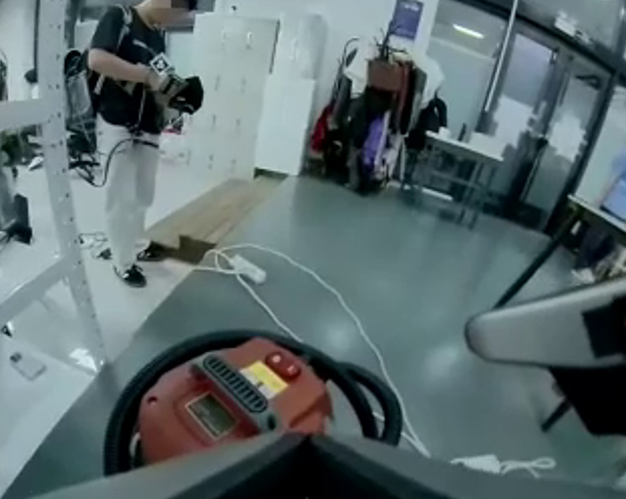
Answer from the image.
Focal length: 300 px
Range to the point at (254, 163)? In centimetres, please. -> Approximately 346.5cm.
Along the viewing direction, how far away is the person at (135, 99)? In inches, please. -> 48.4in, roughly.
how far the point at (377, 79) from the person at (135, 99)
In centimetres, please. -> Roughly 238.4cm.
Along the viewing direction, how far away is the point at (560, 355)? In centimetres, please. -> 10.4cm, roughly.
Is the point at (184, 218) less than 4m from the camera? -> yes
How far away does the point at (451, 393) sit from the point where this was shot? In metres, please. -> Around 0.982m.
